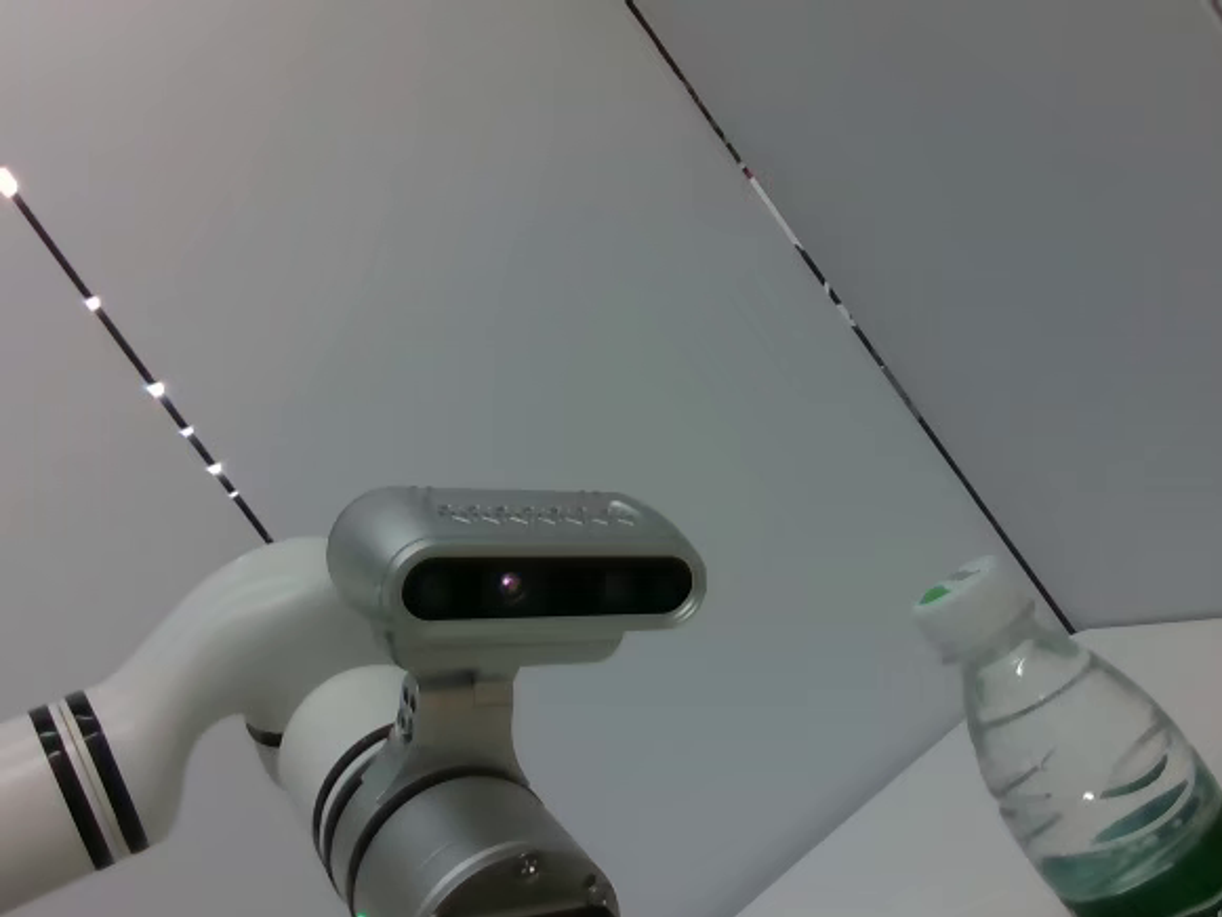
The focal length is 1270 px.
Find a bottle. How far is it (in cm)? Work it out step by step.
Pixel: (1094, 823)
Endpoints: (1036, 868), (1200, 755)
Apparent size = sqrt((1200 - 1036)^2 + (868 - 755)^2) = 199 px
Real size ≈ 6.0 cm
Distance from the camera = focal length * real size / apparent size = 1270 * 6.0 / 199 = 38.3 cm
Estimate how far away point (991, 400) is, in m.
0.817
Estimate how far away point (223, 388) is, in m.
0.790
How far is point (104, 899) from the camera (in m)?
0.745
